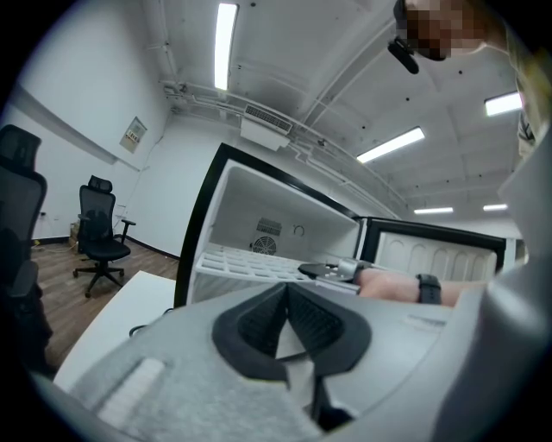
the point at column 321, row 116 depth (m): 2.02
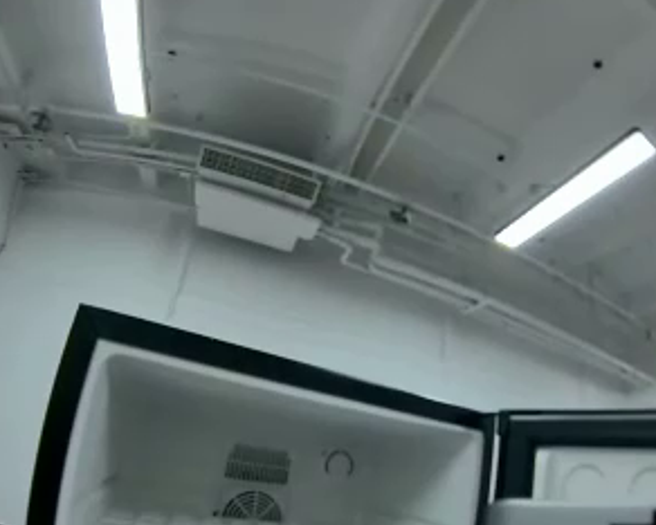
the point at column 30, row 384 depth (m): 2.04
